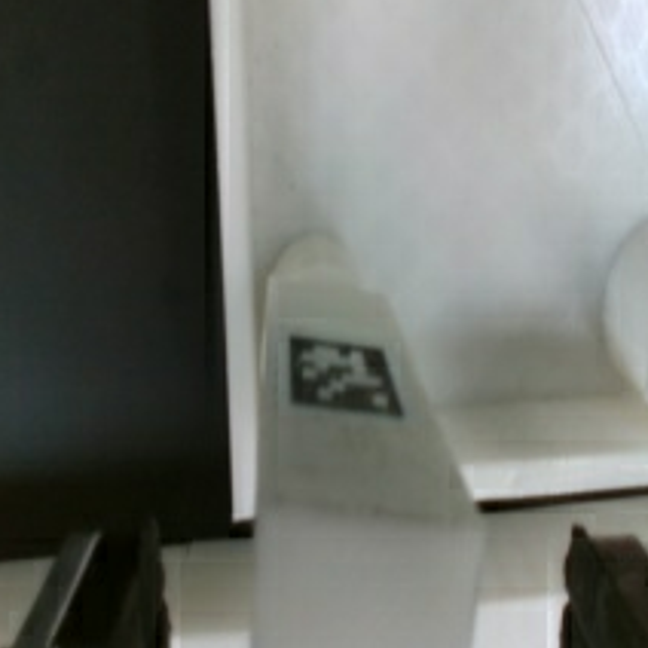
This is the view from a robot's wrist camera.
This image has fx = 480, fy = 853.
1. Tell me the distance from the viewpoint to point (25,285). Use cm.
15.2 centimeters
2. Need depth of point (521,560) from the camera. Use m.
0.159 meters
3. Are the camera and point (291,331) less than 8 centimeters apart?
nope
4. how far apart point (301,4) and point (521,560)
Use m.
0.121 meters
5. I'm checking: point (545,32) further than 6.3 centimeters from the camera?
yep
